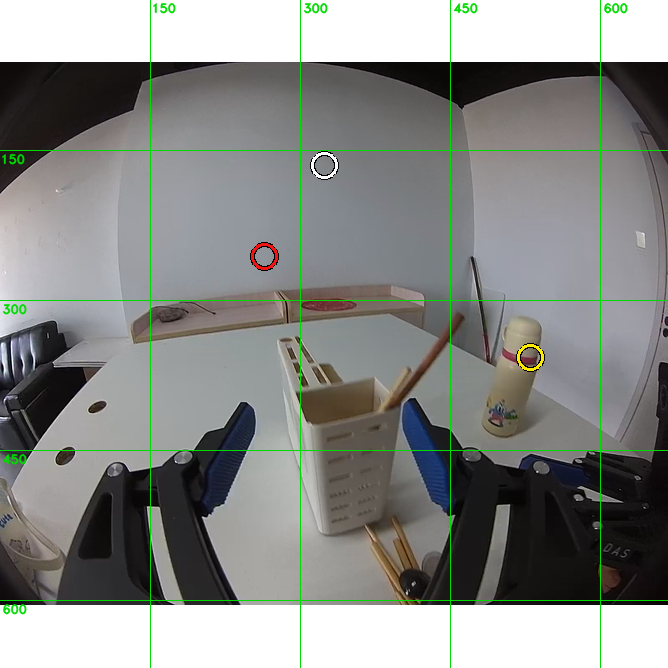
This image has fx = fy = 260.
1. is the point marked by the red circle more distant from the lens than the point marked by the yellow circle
Yes.
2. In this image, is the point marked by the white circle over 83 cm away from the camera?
Yes.
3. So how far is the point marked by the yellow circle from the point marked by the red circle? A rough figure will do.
150 cm.
